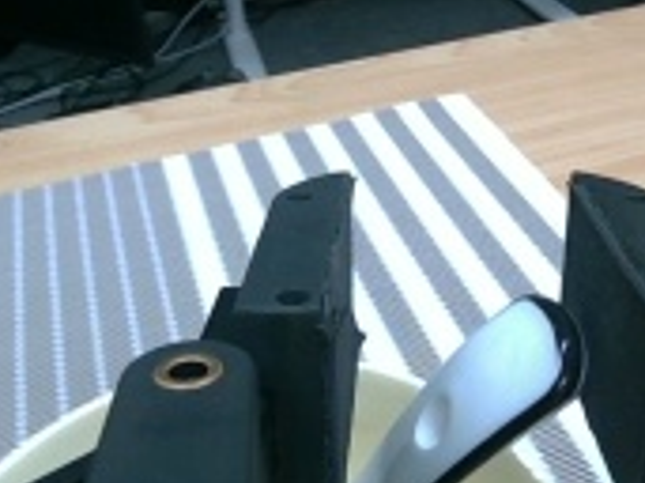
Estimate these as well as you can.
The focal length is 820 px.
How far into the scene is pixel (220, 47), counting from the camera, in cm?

Approximately 200.9 centimeters

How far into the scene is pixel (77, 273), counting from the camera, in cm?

Approximately 32.3 centimeters

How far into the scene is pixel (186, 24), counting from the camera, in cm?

Approximately 208.2 centimeters

